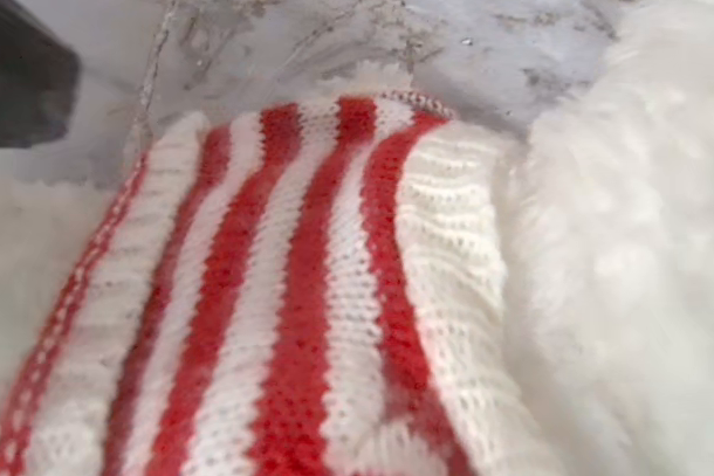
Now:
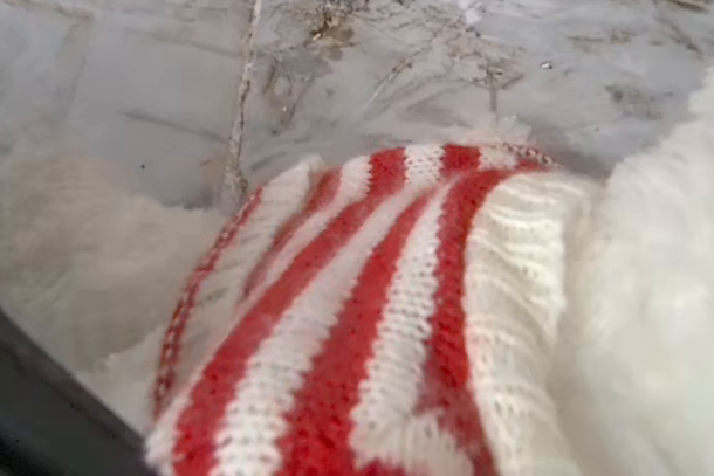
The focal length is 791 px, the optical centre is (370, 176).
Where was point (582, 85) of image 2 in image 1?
[499, 66]
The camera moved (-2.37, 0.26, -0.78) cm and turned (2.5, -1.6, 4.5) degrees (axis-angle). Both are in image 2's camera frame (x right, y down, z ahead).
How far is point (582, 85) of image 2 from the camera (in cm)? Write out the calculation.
Same point in image 1: (499, 66)
Lens distortion: small, but non-square pixels can throw off triangulation
Estimated depth: about 26.0 cm
